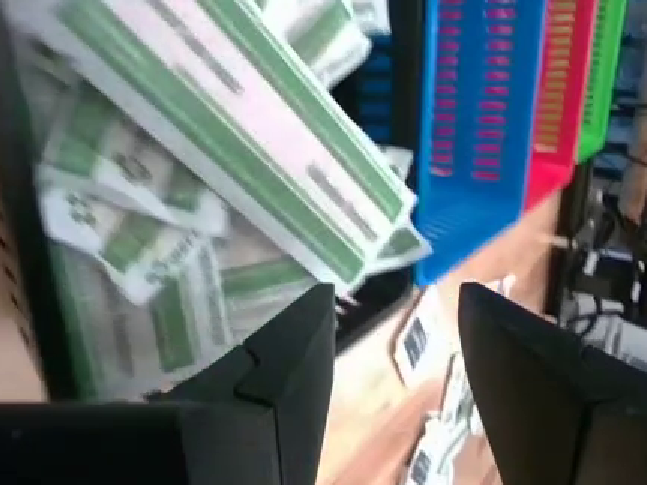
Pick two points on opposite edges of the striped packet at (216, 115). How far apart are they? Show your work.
Actual span ≈ 3.1 cm
Edges: (179, 158), (281, 42)
Apparent span = √((281 − 179)² + (158 − 42)²) = 154 px
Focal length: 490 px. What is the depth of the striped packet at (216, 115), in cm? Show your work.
Depth = focal length × actual span ÷ apparent span = 490 × 3.1 ÷ 154 = 9.9 cm
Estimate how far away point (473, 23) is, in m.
0.233
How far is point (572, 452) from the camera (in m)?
0.062
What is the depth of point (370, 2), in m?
0.133
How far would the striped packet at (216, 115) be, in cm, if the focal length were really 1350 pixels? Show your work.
Depth = focal length × actual span ÷ apparent span = 1350 × 3.1 ÷ 154 = 27.2 cm
